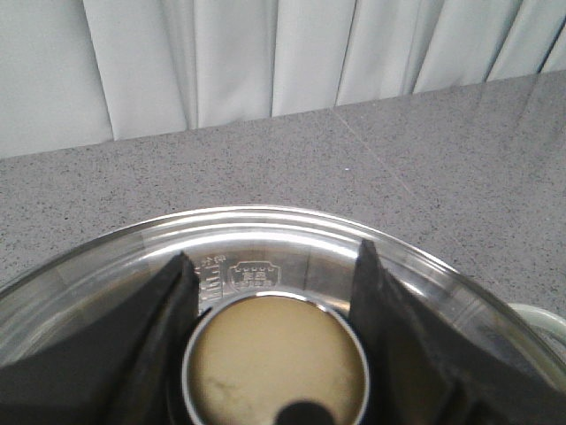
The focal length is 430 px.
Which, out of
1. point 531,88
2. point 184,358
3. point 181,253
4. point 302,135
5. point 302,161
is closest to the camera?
point 184,358

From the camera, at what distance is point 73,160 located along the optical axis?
0.45 m

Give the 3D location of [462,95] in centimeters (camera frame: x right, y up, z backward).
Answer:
(25.7, 14.1, -63.0)

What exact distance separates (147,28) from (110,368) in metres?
0.41

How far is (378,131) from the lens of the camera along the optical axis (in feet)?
1.78

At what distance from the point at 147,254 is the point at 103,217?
0.22 metres

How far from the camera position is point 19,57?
388 mm

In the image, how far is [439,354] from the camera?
0.08 metres

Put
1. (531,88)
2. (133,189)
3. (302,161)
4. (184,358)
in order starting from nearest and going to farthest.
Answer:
(184,358) → (133,189) → (302,161) → (531,88)

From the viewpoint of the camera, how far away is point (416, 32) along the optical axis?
0.56 m

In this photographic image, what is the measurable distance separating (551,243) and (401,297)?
0.39 m

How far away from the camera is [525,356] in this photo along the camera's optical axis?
0.16 meters

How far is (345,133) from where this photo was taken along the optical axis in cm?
53.3

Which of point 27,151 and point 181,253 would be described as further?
point 27,151

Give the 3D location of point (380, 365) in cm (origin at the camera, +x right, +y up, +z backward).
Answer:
(2.2, -3.9, -10.0)

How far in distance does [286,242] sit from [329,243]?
0.071ft

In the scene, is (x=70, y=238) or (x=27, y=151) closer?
(x=70, y=238)

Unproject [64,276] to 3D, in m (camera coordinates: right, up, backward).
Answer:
(-0.092, -0.035, -0.183)

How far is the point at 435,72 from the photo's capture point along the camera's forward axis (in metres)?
0.61

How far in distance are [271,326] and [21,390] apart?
0.05 metres

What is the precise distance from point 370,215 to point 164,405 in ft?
1.16

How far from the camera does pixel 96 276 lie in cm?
19.0
